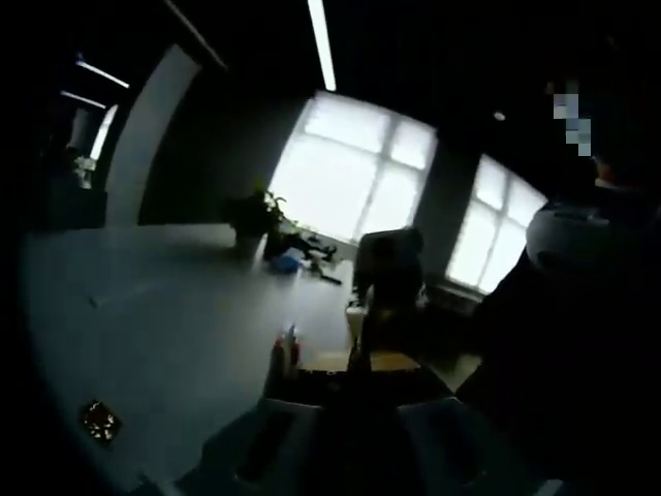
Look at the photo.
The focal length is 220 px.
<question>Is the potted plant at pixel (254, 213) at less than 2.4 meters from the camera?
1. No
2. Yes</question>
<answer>2. Yes</answer>
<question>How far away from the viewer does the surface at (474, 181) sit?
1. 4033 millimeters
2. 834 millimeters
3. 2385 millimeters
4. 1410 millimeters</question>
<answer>3. 2385 millimeters</answer>
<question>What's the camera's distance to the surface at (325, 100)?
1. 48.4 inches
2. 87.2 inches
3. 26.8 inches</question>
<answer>2. 87.2 inches</answer>
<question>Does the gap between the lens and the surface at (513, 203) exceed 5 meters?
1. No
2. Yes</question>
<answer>1. No</answer>
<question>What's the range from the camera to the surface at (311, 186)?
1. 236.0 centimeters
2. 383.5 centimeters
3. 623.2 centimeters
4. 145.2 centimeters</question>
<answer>1. 236.0 centimeters</answer>
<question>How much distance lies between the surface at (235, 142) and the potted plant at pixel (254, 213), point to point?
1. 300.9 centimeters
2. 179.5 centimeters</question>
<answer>2. 179.5 centimeters</answer>
